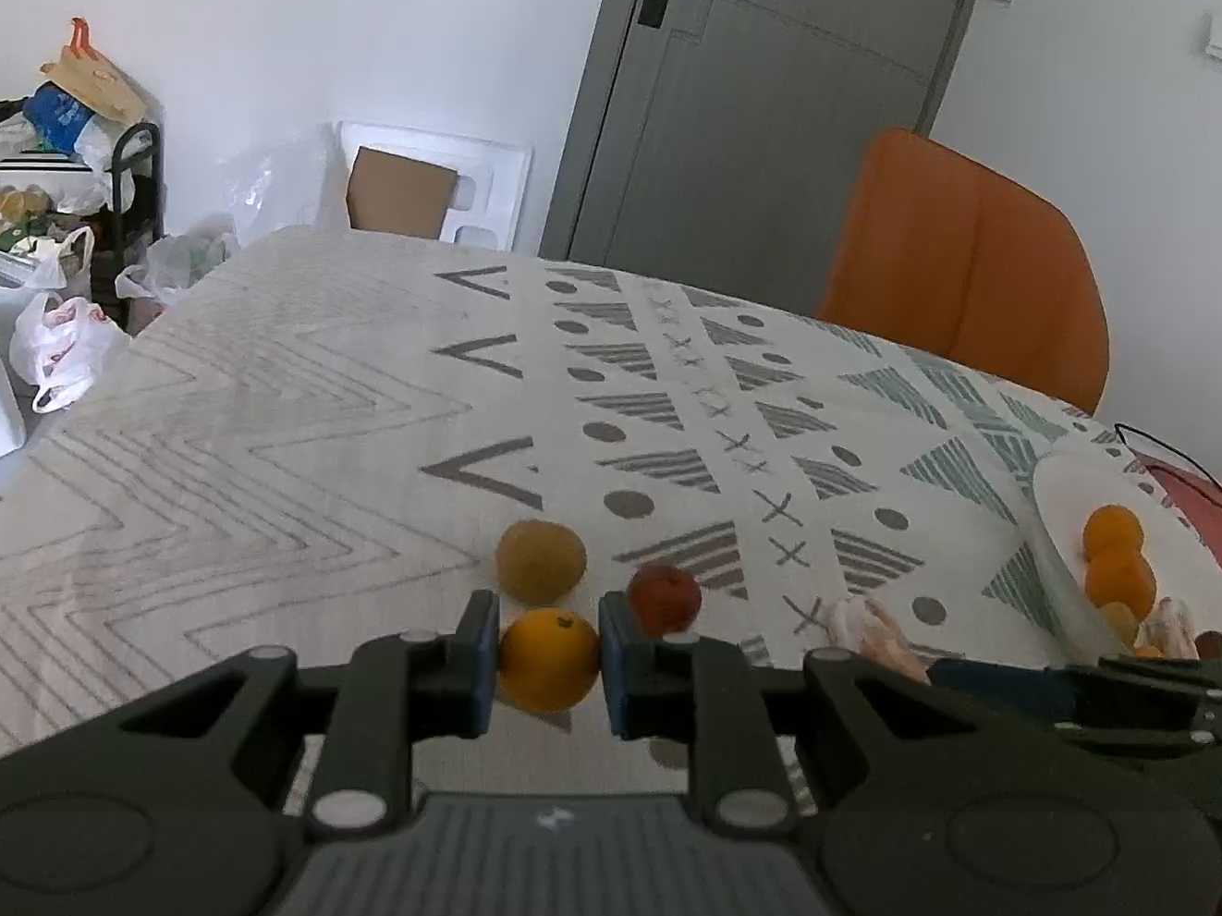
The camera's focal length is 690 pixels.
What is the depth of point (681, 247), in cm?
166.6
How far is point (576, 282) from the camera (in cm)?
41.6
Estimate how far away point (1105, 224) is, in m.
0.914
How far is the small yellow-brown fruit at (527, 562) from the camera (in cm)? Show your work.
Actual size: about 2.9 cm
Endpoints: (495, 562), (586, 562)
Size in the image = 586 - 495 = 91 px
Distance = focal length * actual size / size in the image = 690 * 2.9 / 91 = 22.0 cm
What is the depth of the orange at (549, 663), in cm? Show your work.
Actual size: about 2.1 cm
Endpoints: (549, 608), (549, 713)
Size in the image = 713 - 608 = 105 px
Distance = focal length * actual size / size in the image = 690 * 2.1 / 105 = 13.8 cm
